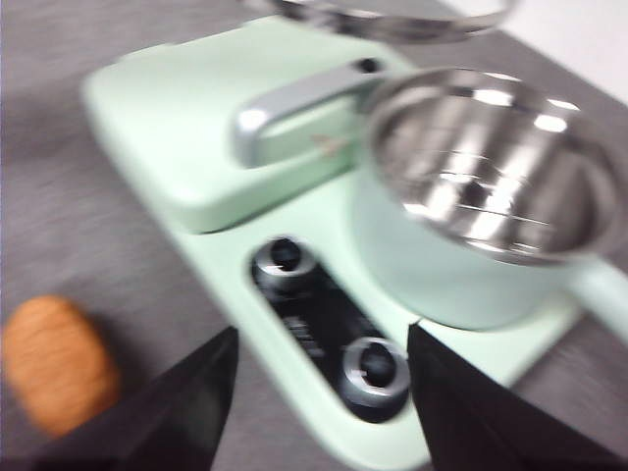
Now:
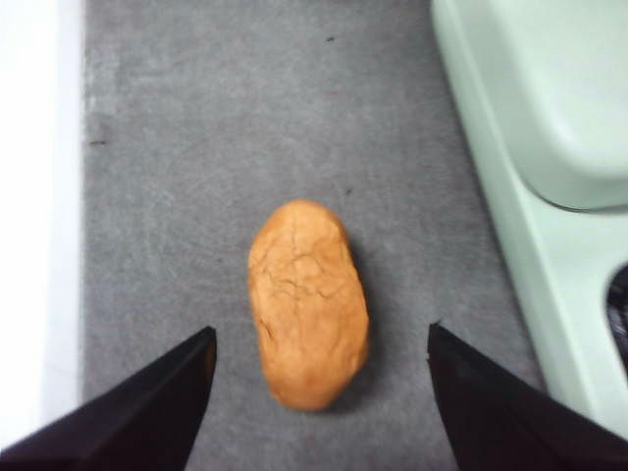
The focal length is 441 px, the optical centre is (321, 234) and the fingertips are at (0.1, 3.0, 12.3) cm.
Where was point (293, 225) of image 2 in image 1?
[28, 315]
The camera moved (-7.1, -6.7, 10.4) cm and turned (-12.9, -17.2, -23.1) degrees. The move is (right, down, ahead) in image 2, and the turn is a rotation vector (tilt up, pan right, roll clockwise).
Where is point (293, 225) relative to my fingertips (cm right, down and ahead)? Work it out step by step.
Same point in image 1: (28, 315)
Lens distortion: small
With the camera's turn undone = (28, 315) rotated by (12.9, 17.2, 23.1) degrees = (198, 131)
Parallax in x = 198 - 293 = -95 px
Pixels from centre = 198 - 321 = -123 px
Depth = (focal length * move right - pixels from centre * move ahead) / parallax = (441 * (-7.1) - (-123) * 10.4) / (-95) = (-3131.1 - (-1279.2)) / (-95) = -1851.9 / (-95) = 19.5 cm
Right of the camera = (x - centre x) * depth / focal length = (293 - 321) * 19.5 / 441 = -1.2 cm
Down from the camera = (y - centre y) * depth / focal length = (225 - 234) * 19.5 / 441 = -0.4 cm
Offset = (right, down, depth) - fingertips = (-1.2, -0.4, 19.5) - (0.1, 3.0, 12.3) = (-1.3, -3.4, 7.2) cm
Between the fingers? no
